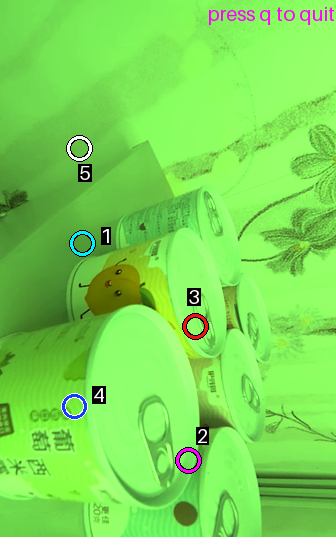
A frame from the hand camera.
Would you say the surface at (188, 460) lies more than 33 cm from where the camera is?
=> No
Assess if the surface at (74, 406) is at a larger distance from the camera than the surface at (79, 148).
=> No
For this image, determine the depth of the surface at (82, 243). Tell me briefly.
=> 23.1 cm from the camera.
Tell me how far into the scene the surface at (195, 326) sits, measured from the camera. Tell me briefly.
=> About 19.5 cm.
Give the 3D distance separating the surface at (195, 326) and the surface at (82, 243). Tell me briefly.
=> Best guess: 8.9 cm.
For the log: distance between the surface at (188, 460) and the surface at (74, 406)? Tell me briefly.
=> Somewhere around 6.7 cm.
